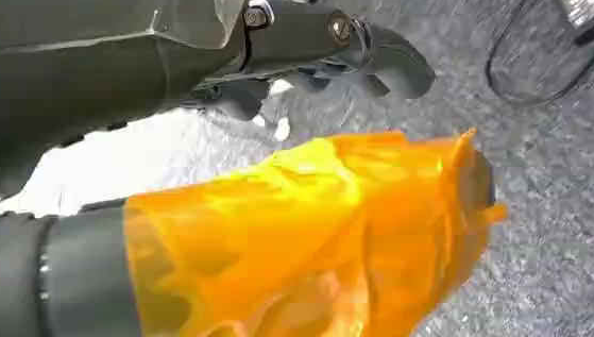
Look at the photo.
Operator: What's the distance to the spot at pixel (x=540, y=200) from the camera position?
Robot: 19.9 inches.
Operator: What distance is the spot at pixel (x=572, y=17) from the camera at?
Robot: 18.6 inches.
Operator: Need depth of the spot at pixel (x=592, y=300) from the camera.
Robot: 17.8 inches.
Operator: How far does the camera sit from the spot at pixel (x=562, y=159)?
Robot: 19.3 inches.
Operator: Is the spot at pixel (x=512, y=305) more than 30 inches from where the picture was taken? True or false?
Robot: False.
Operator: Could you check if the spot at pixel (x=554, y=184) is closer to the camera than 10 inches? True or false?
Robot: False.
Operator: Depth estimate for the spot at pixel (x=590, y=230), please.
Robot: 18.1 inches.
